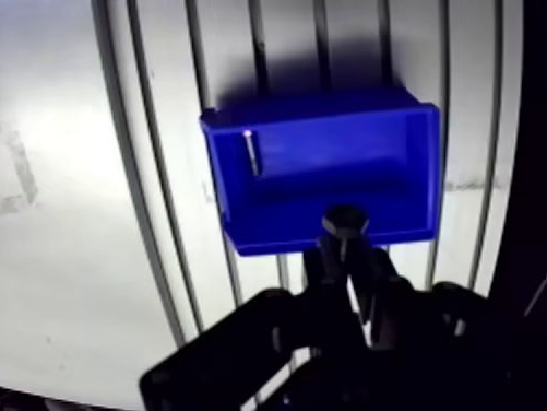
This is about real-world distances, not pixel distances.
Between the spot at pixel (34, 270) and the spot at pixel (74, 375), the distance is 18.6 cm.
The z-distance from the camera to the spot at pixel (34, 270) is 42.3 cm.
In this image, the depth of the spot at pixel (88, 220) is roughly 38.5 cm.
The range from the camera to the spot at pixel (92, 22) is 29.5 cm.
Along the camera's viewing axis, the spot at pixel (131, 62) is 32.5 cm out.
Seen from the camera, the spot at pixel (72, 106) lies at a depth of 33.1 cm.
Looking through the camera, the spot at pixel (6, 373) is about 53.9 cm away.
